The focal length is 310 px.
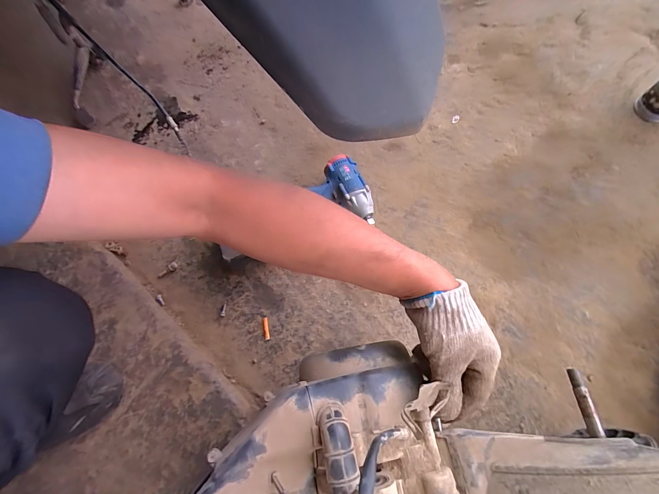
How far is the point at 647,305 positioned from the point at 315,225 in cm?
59.7

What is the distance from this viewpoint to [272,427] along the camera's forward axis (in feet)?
1.001

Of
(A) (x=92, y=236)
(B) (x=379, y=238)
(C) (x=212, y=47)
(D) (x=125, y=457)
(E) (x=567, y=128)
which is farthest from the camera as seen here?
(C) (x=212, y=47)

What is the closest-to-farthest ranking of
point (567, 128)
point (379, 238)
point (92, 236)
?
point (92, 236)
point (379, 238)
point (567, 128)

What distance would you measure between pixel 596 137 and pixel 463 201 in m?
0.311

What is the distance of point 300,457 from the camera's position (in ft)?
1.010

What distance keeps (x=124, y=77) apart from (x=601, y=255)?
3.598 feet

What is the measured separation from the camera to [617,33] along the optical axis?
72.1 centimetres

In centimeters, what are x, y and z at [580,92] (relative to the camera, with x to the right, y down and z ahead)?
(53.9, -33.1, 67.0)

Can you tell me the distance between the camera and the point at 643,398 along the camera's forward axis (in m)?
0.477

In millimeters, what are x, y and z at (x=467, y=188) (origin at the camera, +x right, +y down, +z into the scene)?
(269, -115, 609)

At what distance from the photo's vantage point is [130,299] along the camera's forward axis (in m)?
0.565

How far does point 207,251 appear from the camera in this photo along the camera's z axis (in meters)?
0.599

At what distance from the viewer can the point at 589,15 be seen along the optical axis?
29.46 inches

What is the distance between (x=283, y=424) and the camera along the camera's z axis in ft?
1.002

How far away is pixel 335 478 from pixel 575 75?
34.94 inches

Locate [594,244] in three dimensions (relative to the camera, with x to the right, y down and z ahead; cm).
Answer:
(47.5, -0.5, 56.1)

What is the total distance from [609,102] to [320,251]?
75.4 cm

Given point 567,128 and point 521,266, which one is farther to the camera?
point 567,128

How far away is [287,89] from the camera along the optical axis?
0.223 m

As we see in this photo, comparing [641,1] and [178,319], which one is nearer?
[178,319]

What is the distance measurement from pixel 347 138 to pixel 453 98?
558 mm
